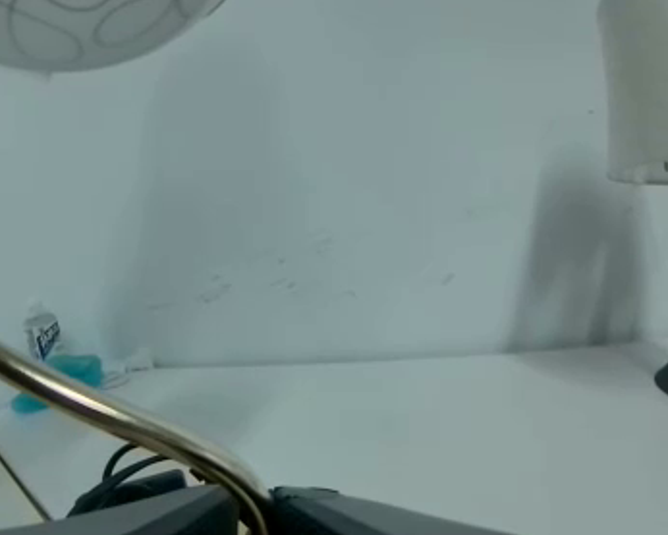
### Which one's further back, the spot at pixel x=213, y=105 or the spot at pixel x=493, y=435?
The spot at pixel x=213, y=105.

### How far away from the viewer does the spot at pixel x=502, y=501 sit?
13.7 cm.

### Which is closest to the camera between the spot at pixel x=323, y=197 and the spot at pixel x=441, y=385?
The spot at pixel x=441, y=385.

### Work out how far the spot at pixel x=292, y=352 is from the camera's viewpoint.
43.6 cm.

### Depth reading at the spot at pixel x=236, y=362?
45.2 cm.

